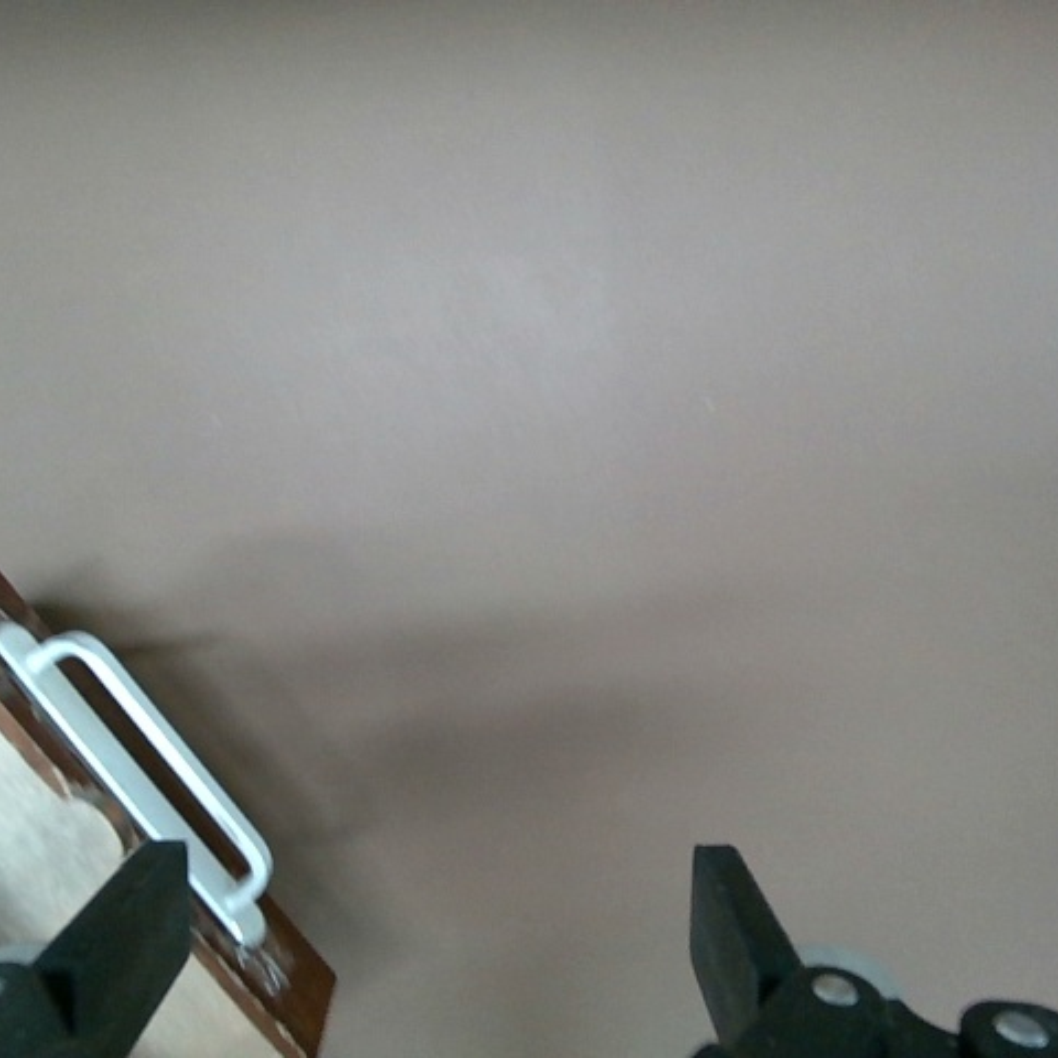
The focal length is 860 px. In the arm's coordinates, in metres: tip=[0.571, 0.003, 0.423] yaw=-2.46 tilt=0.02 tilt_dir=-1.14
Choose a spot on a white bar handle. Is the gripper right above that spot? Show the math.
White bar handle: pixel (34, 660)
Spot straight below the gripper: (473, 524)
Gap right in the picture ≈ -0.217 m
Gap up in the picture ≈ -0.042 m
Picture right, in the arm's axes = (cos(yaw), sin(yaw)) = (cos(-2.46), sin(-2.46)) = (-0.777, -0.630)
Picture up, in the arm's axes = (-sin(yaw), cos(yaw)) = (0.630, -0.777)
Move = gap right × picture right + gap up × picture up = -0.217 × (-0.777, -0.630) + (-0.042) × (0.630, -0.777) = (0.142, 0.169) m
Target = tip + move = (0.571, 0.003) + (0.142, 0.169) = (0.713, 0.172) m
Length of the move = √(0.142² + 0.169²) = 0.221 m
Lined up (within 0.02 m)? 0.221 ≥ 0.02, so no
